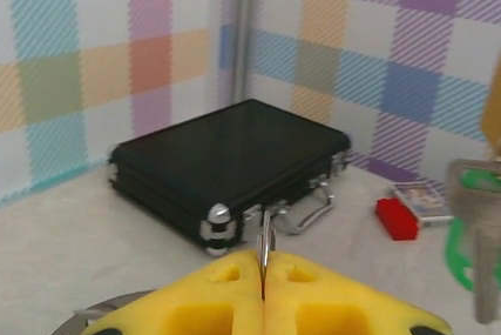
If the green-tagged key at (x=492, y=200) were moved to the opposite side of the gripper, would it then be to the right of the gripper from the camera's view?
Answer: no
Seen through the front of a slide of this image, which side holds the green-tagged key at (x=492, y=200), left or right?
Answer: right
